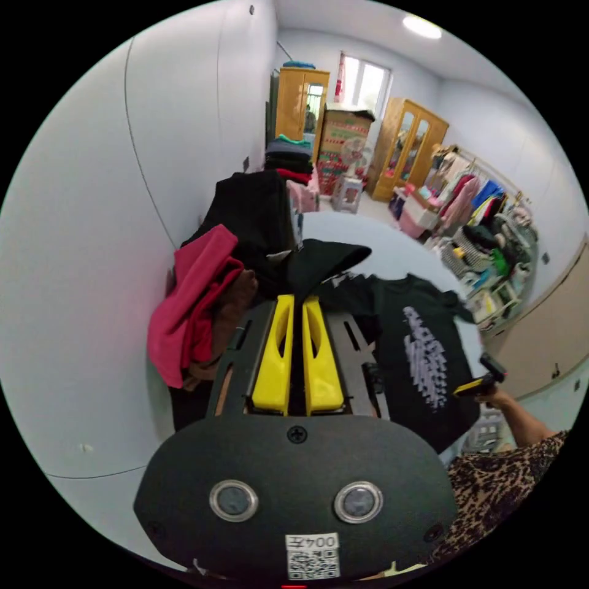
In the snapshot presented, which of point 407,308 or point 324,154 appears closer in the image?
point 407,308

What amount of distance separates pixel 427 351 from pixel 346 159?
256.7 centimetres

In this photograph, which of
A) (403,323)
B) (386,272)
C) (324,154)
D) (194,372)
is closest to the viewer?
(194,372)

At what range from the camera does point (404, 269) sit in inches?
29.38

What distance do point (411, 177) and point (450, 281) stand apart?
2964 millimetres

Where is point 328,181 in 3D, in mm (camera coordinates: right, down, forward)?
(554, -1984, 2507)

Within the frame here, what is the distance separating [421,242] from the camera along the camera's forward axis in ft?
7.230

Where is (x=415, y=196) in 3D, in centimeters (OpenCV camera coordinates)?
(177.8, -152.3, 192.9)

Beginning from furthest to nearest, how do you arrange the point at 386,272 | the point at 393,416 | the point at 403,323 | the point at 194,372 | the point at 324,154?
the point at 324,154, the point at 386,272, the point at 403,323, the point at 393,416, the point at 194,372

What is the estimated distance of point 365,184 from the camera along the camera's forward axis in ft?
9.531

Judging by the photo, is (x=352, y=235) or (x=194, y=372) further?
(x=352, y=235)

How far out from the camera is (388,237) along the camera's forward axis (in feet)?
2.856

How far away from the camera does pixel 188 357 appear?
7.07 inches

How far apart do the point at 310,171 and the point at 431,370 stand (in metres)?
1.619

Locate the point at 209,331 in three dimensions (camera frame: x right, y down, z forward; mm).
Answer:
(-108, 39, 199)

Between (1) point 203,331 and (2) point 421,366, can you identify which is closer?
(1) point 203,331

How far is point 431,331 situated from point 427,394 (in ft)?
0.853

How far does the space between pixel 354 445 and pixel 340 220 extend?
1.020 m

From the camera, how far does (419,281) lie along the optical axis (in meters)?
0.700

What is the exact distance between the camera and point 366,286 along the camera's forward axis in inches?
25.83

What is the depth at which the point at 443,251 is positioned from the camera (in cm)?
135.6

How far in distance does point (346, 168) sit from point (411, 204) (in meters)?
1.117

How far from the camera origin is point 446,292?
0.668m
